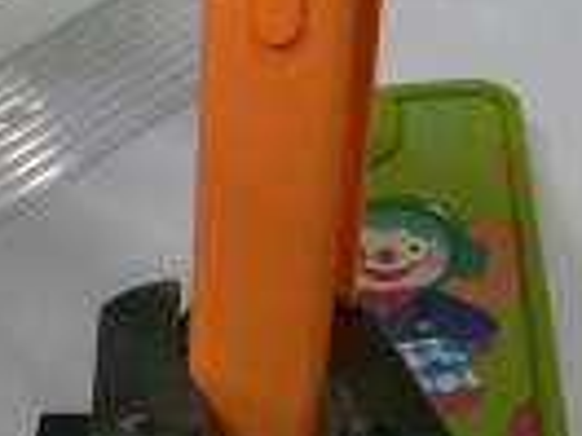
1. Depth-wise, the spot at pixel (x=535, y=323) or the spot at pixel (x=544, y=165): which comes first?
spot at pixel (x=535, y=323)
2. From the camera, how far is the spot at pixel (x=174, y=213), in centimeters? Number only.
29.4
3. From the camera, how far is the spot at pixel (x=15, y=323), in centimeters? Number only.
26.6
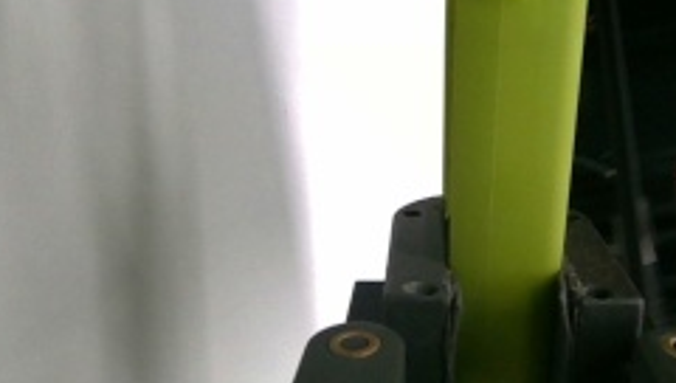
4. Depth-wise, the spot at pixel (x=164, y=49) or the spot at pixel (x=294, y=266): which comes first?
spot at pixel (x=164, y=49)
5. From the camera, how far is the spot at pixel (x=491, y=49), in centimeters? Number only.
6.9
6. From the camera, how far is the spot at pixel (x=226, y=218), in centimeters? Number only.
17.8
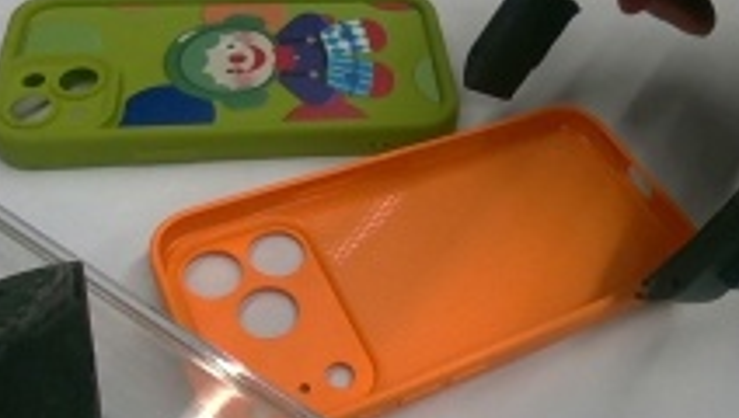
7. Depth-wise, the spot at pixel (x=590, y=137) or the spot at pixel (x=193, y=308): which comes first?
spot at pixel (x=193, y=308)
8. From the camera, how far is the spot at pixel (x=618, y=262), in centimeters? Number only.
22.8
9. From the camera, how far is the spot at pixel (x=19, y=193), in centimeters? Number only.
23.3
